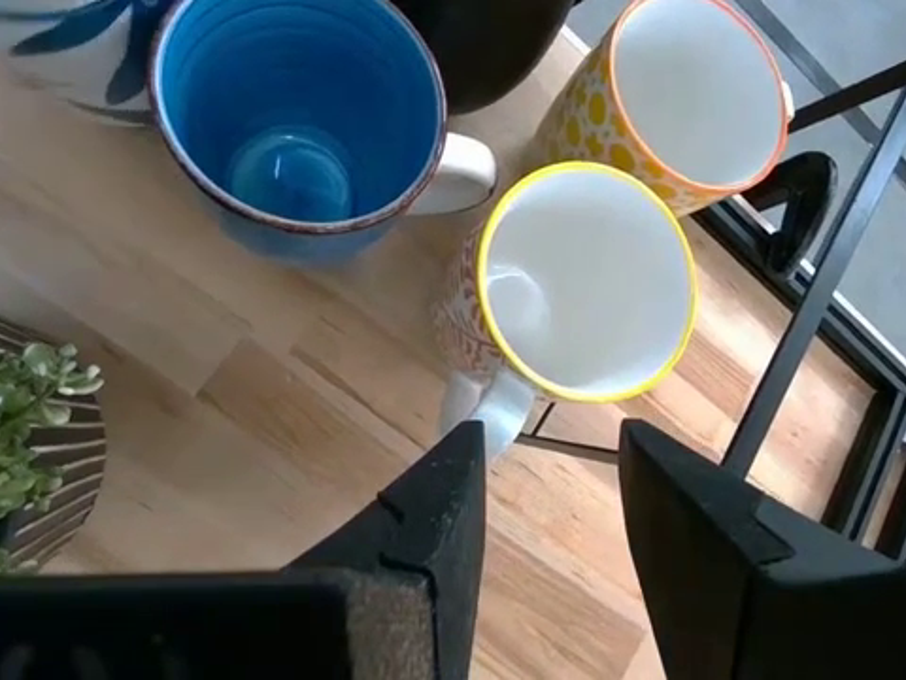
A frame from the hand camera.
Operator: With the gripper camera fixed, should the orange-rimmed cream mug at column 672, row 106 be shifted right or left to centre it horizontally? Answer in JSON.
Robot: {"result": "left"}
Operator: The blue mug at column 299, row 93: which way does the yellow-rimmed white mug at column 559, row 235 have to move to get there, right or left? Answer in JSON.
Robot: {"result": "left"}
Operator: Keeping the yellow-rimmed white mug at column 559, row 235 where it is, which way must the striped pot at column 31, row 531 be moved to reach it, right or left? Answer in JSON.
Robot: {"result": "right"}
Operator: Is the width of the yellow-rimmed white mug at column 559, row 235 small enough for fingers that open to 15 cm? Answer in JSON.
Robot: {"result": true}
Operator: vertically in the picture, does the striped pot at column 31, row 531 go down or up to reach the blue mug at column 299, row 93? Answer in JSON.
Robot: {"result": "up"}
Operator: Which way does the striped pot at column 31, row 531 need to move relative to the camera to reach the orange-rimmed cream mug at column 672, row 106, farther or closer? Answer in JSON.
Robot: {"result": "farther"}
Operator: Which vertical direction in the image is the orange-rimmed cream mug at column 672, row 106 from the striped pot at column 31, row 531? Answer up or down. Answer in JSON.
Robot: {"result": "up"}
